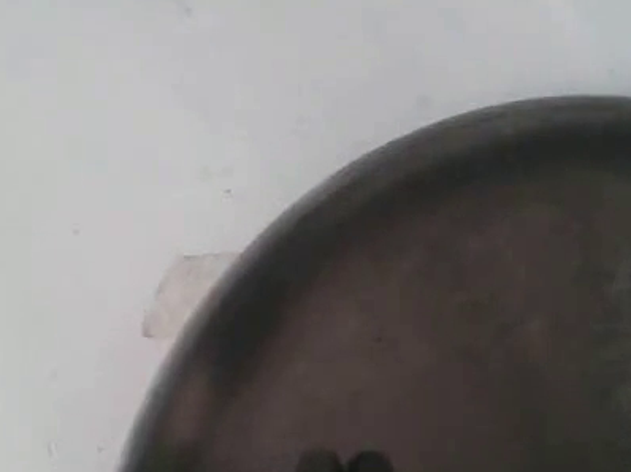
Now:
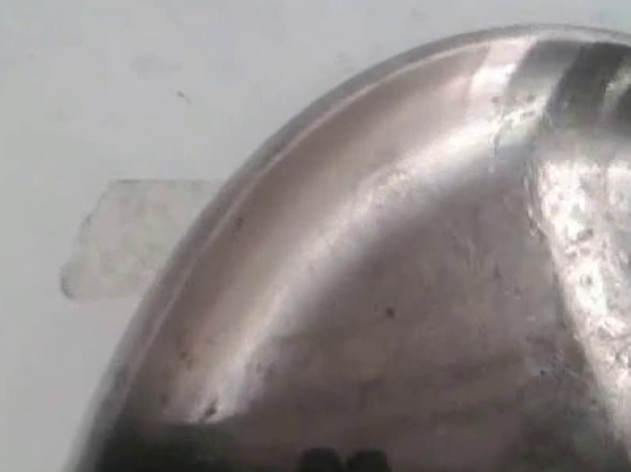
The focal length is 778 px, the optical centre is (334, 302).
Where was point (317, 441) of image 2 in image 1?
[316, 436]
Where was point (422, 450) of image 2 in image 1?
[401, 444]
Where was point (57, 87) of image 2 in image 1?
[144, 195]
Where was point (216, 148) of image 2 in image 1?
[253, 225]
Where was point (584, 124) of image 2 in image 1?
[564, 175]
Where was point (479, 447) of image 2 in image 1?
[451, 442]
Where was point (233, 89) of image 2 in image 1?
[268, 179]
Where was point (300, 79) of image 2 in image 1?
[320, 165]
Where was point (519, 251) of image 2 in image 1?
[498, 286]
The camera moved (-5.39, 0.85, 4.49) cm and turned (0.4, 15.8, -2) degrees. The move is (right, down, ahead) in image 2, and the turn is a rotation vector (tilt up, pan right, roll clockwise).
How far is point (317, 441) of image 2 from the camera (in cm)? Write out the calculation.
Same point in image 1: (316, 436)
Lens distortion: small
With the camera's turn undone = (316, 436) rotated by (-0.4, -15.8, 2) degrees = (89, 443)
Shift in x = 89 - 317 = -228 px
Pixels from centre = 89 - 334 = -245 px
Depth = (focal length · move right - pixels from centre · move ahead) / shift = (778 · (-5.39) - (-245) · 4.49) / (-228) = (-4193.42 - (-1100.05)) / (-228) = -3093.37 / (-228) = 13.6 cm
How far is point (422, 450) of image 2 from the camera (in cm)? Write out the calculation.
Same point in image 1: (401, 444)
Lens distortion: small
With the camera's turn undone = (401, 444) rotated by (-0.4, -15.8, 2) degrees = (179, 450)
Shift in x = 179 - 422 = -243 px
Pixels from centre = 179 - 334 = -155 px
Depth = (focal length · move right - pixels from centre · move ahead) / shift = (778 · (-5.39) - (-155) · 4.49) / (-243) = (-4193.42 - (-695.95)) / (-243) = -3497.47 / (-243) = 14.4 cm
